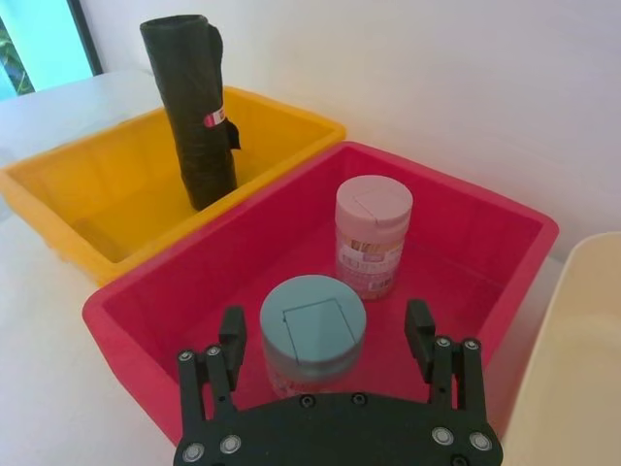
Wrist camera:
spatial distance the point at column 308, row 45 to the point at column 604, row 203 (m) = 0.293
spatial distance the point at column 413, row 408 to the point at column 535, row 49 (m) = 0.258
spatial distance the point at column 566, row 109 to the point at column 44, row 303 (m) = 0.401
the point at column 134, row 203 camera range (m) = 0.364
